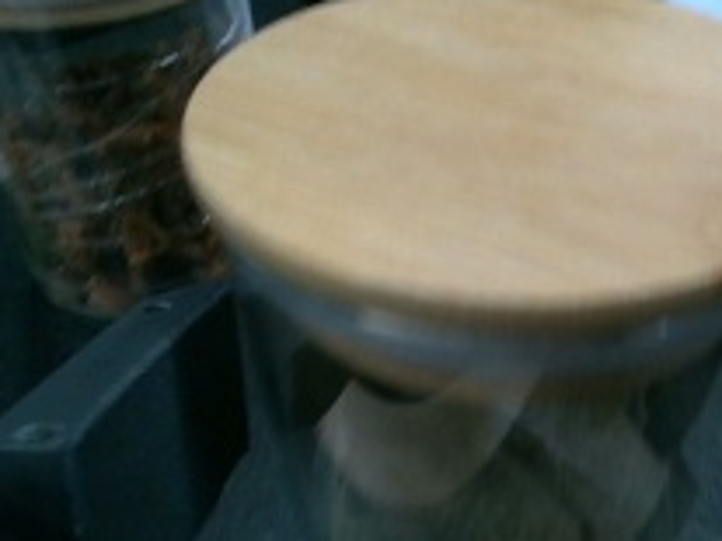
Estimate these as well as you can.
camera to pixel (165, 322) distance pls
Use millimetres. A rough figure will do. 86 millimetres
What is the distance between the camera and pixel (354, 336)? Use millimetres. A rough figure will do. 67 millimetres
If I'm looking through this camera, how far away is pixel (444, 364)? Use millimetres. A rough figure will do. 65 millimetres
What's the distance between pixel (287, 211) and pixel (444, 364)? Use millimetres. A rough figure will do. 19 millimetres
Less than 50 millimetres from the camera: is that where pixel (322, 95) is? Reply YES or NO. NO
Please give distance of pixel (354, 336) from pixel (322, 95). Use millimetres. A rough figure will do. 28 millimetres
